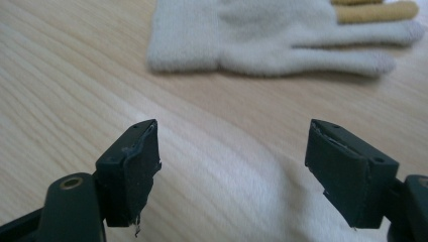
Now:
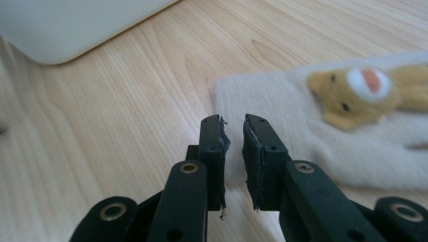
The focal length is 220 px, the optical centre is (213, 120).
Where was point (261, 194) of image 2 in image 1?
on the gripper
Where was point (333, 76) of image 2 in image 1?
out of view
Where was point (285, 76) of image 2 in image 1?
out of view
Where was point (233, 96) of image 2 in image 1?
out of view
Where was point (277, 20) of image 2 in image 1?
out of view
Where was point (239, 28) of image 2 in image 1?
out of view
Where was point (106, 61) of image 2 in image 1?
out of view
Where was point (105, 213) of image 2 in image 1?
on the gripper
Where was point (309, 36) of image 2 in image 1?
out of view
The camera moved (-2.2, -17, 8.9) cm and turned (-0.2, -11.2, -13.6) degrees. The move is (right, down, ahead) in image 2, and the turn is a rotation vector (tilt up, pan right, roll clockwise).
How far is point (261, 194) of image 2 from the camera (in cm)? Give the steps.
In image 1: it moves with the camera, so can't triangulate
Depth by eye ≈ 7.6 cm
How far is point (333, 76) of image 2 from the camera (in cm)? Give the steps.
In image 1: out of view, so can't triangulate
Depth by eye ≈ 10.8 cm
